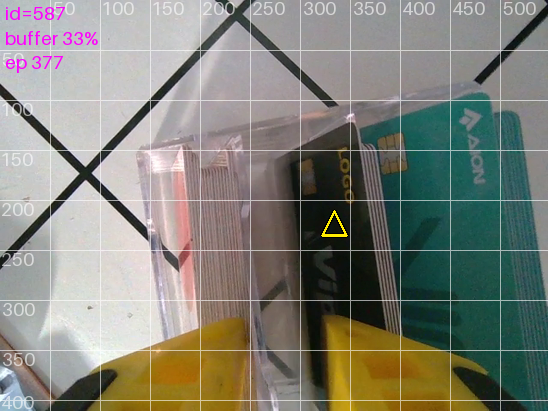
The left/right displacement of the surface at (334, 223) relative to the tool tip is 1.6 cm right.
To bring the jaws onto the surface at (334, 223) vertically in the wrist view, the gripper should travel 2.3 cm up.
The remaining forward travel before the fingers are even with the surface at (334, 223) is 2.2 cm.
